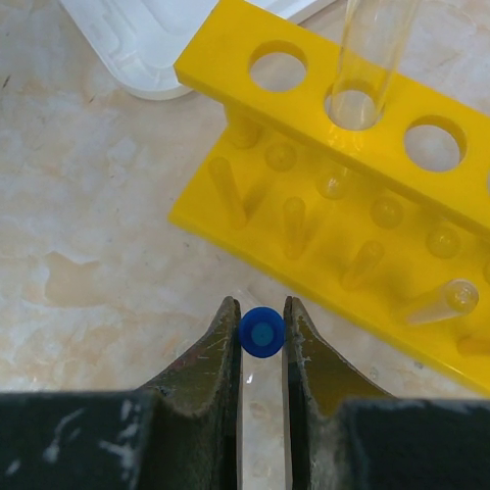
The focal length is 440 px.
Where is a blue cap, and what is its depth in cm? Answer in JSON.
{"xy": [259, 329], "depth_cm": 11.8}
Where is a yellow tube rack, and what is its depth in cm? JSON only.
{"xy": [364, 247], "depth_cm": 21.6}
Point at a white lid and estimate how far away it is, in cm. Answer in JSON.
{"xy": [140, 31], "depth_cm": 26.2}
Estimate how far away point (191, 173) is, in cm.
25.0
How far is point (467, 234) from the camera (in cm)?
22.4
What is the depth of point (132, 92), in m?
0.25
